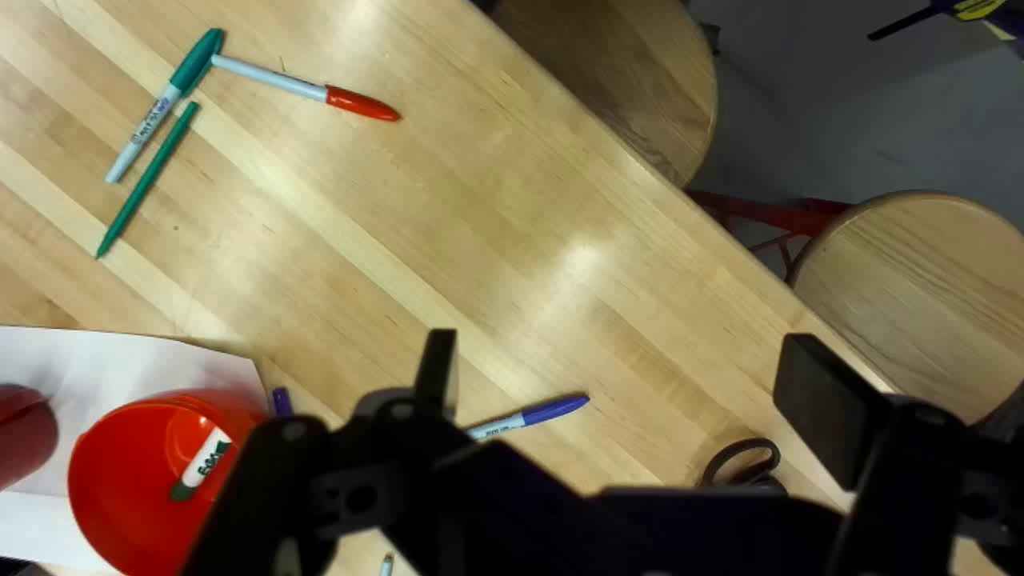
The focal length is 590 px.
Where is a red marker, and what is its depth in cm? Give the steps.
Location: (342, 98)
Edges: (211, 57), (401, 117)
Apparent size = √((401 - 211)² + (117 - 57)²) = 199 px
Actual size ≈ 14.3 cm
Depth = focal length × actual size / apparent size = 590 × 14.3 / 199 = 42.4 cm
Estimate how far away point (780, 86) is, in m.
1.230
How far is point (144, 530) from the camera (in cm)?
45.3
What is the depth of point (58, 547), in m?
0.500
